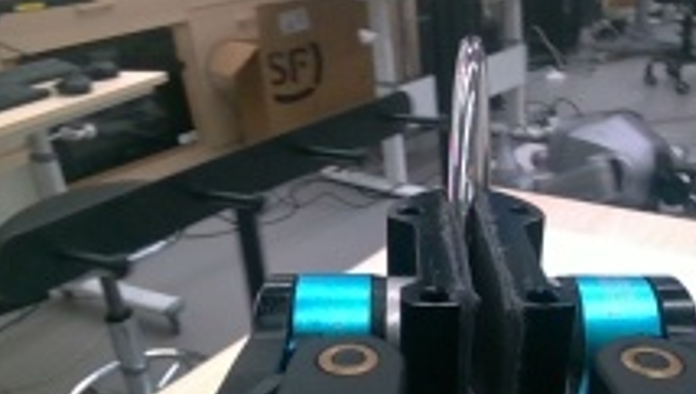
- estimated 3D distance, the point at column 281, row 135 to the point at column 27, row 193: 1.67 meters.
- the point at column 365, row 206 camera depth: 2.41 meters.
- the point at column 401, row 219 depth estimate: 0.11 meters.
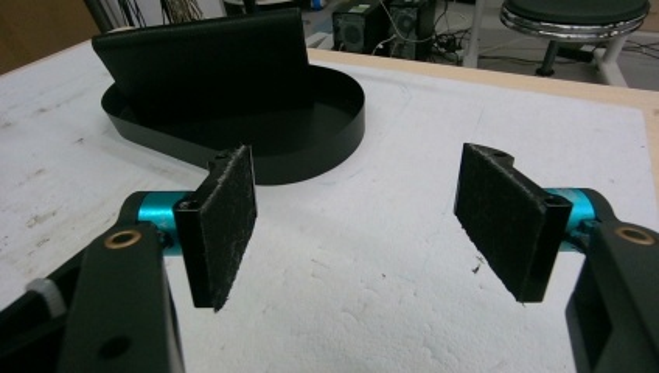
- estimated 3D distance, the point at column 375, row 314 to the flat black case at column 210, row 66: 0.26 meters.
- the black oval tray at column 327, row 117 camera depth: 0.34 meters.
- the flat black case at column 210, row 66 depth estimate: 0.31 meters.
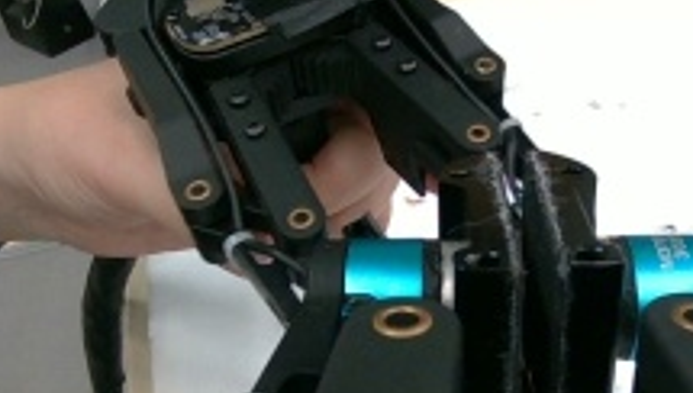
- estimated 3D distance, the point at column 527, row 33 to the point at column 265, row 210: 0.40 meters.
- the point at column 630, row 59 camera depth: 0.46 meters.
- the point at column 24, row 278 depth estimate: 1.48 meters.
